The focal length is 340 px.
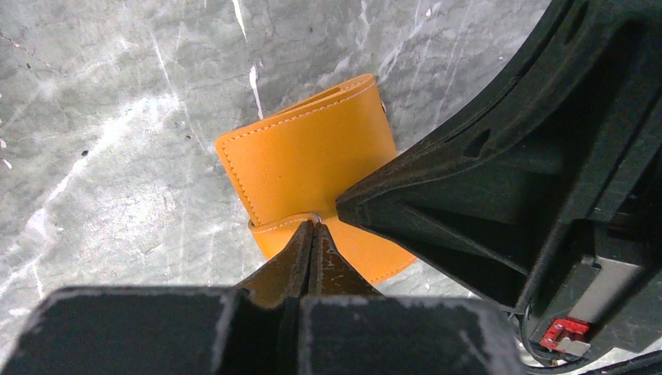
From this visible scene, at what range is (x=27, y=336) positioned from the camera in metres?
0.03

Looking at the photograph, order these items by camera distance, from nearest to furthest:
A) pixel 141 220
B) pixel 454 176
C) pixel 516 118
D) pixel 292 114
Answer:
pixel 516 118 → pixel 454 176 → pixel 292 114 → pixel 141 220

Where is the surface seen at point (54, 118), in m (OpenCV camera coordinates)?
(-0.117, -0.029, 0.142)

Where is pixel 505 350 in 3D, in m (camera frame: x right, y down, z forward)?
(0.016, 0.015, 0.031)

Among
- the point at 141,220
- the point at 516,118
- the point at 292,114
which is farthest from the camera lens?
the point at 141,220

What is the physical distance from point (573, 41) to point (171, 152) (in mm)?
154

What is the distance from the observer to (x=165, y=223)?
172 mm

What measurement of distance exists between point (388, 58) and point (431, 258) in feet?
0.31

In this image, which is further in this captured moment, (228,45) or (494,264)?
(228,45)

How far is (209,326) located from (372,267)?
0.499ft

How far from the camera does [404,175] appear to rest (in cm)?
11.5

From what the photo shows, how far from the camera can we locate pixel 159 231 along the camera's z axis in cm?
17.3

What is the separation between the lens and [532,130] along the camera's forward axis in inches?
3.08

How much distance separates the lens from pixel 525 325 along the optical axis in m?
0.11

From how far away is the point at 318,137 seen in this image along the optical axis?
14.3 cm

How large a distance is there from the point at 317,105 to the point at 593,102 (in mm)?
93

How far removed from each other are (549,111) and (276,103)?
117 millimetres

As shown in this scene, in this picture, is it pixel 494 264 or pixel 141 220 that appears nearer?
pixel 494 264

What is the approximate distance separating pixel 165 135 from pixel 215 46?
0.05 meters

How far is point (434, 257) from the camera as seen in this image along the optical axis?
0.13m

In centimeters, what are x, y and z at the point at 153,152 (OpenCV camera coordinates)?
(-8.2, -1.6, 15.6)

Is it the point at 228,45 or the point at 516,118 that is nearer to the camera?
the point at 516,118

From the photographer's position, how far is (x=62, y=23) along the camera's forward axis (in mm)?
129
